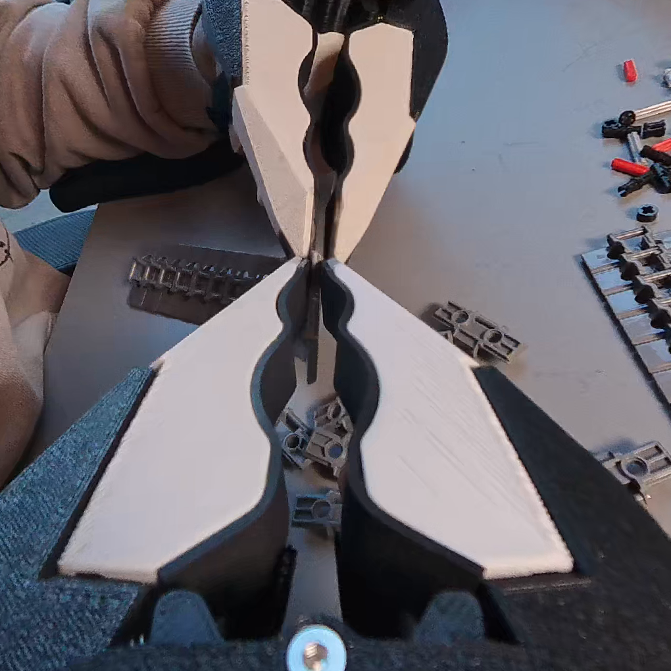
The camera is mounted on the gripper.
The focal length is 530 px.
Q1. Which of the surface at (439, 54) and the surface at (297, 293) is at the greater distance from the camera?
A1. The surface at (439, 54), it's more distant.

Q2. Which is further off, the surface at (69, 524) or the surface at (558, 69)?
A2. My answer is the surface at (558, 69).

Q3. What's the distance from my viewpoint to the surface at (525, 516)?
A3. 7.1 cm from the camera.

